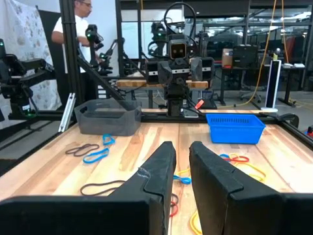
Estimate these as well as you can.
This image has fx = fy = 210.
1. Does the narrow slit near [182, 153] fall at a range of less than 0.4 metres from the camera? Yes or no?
no
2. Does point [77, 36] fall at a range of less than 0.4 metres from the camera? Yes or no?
no
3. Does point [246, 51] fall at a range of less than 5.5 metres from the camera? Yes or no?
yes
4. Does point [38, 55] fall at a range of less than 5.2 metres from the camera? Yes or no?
yes
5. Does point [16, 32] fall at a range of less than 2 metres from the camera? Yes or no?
no
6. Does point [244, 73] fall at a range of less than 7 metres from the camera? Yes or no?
yes
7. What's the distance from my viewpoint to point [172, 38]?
about 0.61 metres
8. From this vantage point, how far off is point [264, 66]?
about 3.55 metres
